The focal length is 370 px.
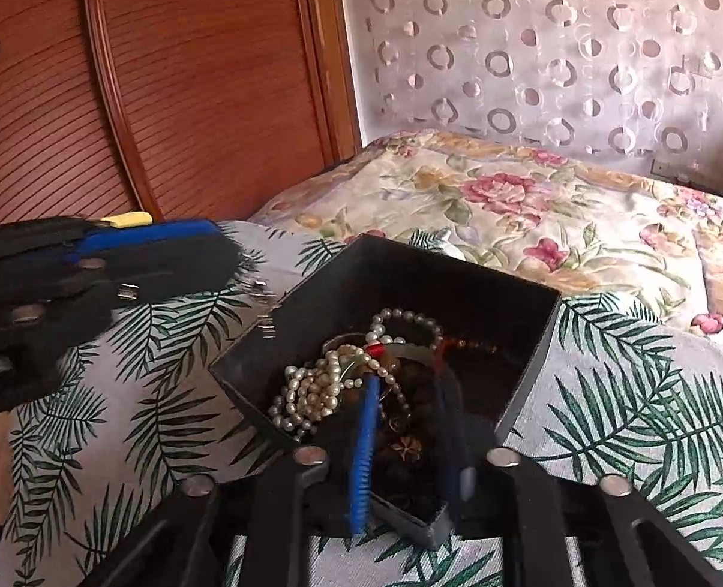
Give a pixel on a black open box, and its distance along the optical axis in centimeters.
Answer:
(384,268), 23.0 centimeters

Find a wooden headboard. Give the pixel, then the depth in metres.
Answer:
[180, 59], 0.712 metres

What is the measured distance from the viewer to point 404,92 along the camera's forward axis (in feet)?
6.29

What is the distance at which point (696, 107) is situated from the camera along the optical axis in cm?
101.7

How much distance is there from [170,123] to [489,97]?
1585mm

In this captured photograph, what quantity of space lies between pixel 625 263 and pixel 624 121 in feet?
4.13

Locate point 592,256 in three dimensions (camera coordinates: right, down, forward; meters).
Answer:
(0.493, -0.082, 0.680)

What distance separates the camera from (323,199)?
95.3 centimetres

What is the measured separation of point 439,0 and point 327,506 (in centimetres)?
211.9

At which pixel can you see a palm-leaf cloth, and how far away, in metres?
(678, 418), 0.141 metres

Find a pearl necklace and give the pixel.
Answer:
(312,388)

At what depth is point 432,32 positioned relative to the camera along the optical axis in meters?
1.59

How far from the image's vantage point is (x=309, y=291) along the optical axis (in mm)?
209

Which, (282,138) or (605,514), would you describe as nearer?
(605,514)

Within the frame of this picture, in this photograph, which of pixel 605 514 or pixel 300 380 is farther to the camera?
pixel 300 380

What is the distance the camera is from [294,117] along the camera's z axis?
3.657 ft

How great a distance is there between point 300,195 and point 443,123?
1.32 meters

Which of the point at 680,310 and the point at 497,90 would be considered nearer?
the point at 680,310

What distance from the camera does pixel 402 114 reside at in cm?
201.8

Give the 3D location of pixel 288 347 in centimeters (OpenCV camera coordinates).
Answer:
(-4.2, 3.0, 20.6)

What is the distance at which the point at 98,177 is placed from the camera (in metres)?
0.67
